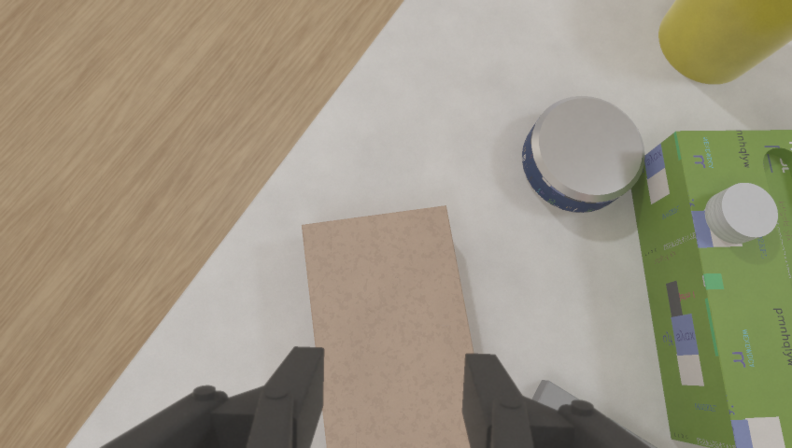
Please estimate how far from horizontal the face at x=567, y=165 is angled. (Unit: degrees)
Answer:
0
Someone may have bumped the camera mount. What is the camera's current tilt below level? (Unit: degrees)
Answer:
74
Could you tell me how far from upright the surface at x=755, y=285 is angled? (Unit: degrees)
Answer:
90
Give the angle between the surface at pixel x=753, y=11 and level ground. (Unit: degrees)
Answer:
89
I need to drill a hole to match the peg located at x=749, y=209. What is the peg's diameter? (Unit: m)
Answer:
0.035
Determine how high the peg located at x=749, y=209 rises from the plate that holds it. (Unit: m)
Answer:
0.017
